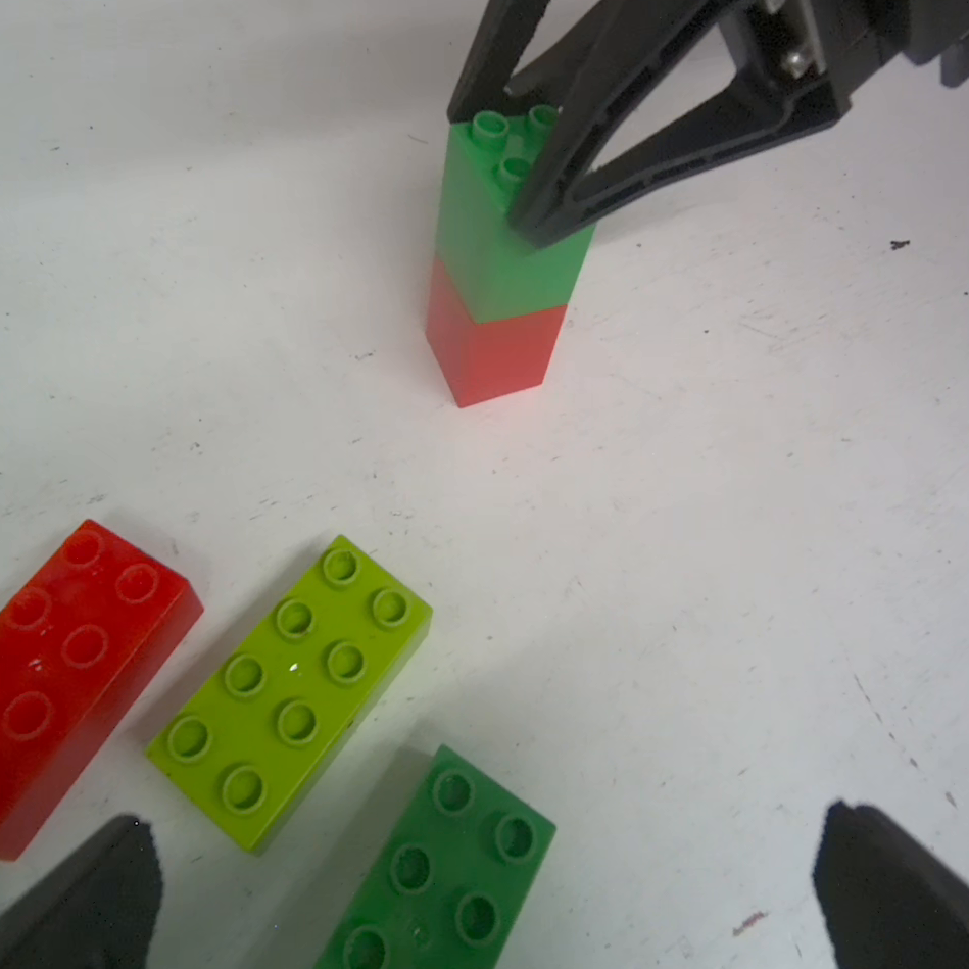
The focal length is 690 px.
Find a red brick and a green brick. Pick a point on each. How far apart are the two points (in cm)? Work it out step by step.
Red brick: at (495, 351), depth ≈ 21.2 cm
Green brick: at (474, 204), depth ≈ 17.7 cm
Gap in the image plane ≈ 3.1 cm
Depth gap = 21.2 - 17.7 = 3.5 cm
Total distance = sqrt(gap in the image plane^2 + depth gap^2) = sqrt(3.1^2 + 3.5^2) = 4.7 cm
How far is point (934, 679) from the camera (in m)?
0.21
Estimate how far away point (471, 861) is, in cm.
14.9
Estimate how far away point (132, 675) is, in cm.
16.2
